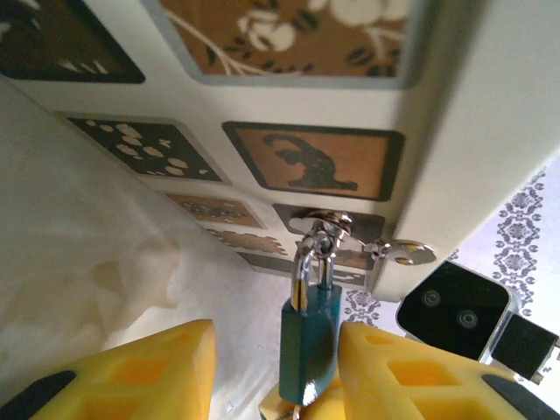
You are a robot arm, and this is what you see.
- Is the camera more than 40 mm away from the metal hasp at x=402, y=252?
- yes
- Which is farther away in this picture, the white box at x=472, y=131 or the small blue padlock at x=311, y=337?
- the small blue padlock
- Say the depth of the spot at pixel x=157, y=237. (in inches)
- roughly 4 in
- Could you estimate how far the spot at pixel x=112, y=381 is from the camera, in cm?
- roughly 7 cm
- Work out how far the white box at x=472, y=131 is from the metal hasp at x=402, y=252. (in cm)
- roughly 5 cm
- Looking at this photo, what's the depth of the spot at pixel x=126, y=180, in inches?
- roughly 4 in
